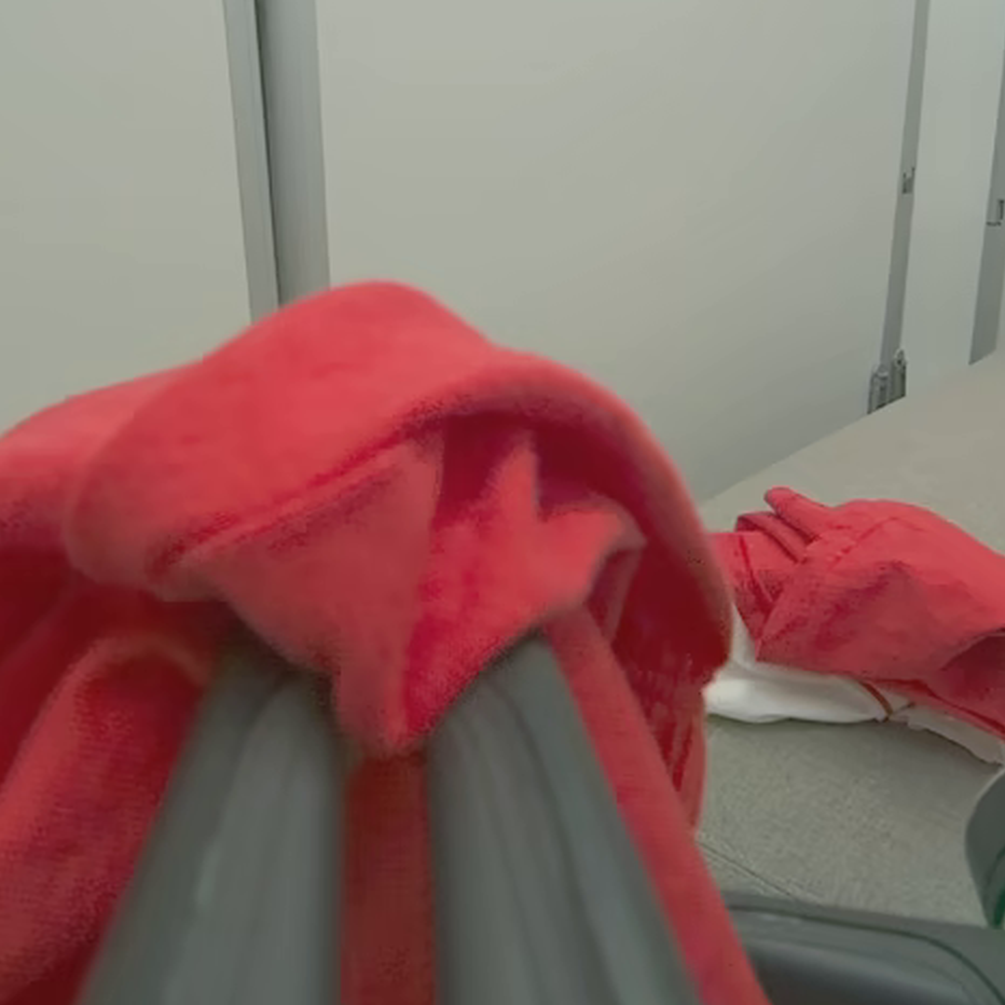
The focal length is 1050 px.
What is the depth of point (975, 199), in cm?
130.6
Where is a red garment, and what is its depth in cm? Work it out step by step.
Location: (885, 602)
Edges: (909, 694), (964, 532)
Size in the image = √((964 − 909)² + (694 − 532)²) = 171 px
True size ≈ 7.8 cm
Depth = focal length × true size ÷ size in the image = 1050 × 7.8 ÷ 171 = 47.9 cm
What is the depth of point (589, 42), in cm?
94.4
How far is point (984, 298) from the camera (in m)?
1.318
